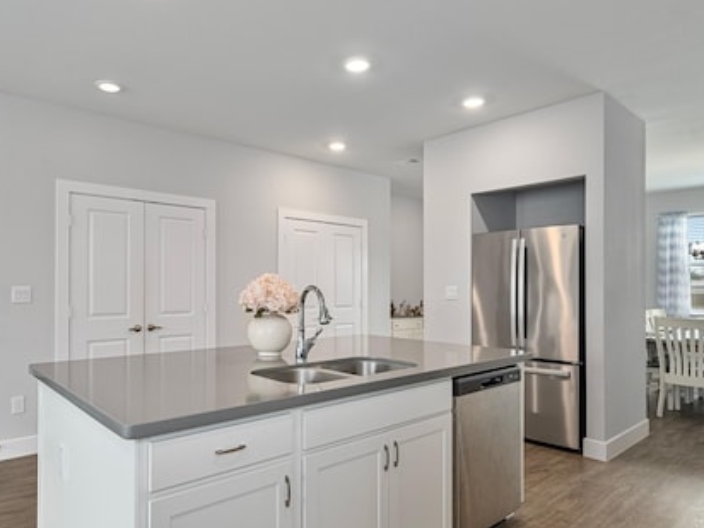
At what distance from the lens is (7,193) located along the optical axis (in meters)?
3.57

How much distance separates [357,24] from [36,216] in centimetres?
278

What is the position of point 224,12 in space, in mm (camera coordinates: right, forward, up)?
(-672, 2618, 1304)

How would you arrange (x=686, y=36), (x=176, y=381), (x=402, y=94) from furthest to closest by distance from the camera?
(x=402, y=94)
(x=686, y=36)
(x=176, y=381)

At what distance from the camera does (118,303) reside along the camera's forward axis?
410 centimetres

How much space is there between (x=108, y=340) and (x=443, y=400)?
9.90 feet

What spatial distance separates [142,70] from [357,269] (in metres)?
3.53

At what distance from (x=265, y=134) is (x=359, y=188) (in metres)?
1.84

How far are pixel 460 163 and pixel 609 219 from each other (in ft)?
4.50

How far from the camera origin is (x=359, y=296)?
621cm

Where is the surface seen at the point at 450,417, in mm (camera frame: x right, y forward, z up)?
(432, 2288, -694)

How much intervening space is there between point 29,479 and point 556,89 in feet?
14.8

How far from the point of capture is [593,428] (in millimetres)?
3860

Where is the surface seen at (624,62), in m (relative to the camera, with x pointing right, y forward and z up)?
(1.70, 3.38, 1.27)

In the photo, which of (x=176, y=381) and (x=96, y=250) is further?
(x=96, y=250)

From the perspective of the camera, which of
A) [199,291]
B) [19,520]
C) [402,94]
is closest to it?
[19,520]

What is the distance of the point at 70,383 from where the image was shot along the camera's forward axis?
1706 mm

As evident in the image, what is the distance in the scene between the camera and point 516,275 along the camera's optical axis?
167 inches

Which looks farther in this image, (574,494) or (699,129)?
(699,129)

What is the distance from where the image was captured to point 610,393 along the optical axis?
3.90m

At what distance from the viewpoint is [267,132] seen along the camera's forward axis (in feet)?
15.4

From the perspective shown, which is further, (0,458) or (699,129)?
(699,129)

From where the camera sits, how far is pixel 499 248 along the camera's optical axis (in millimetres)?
4352
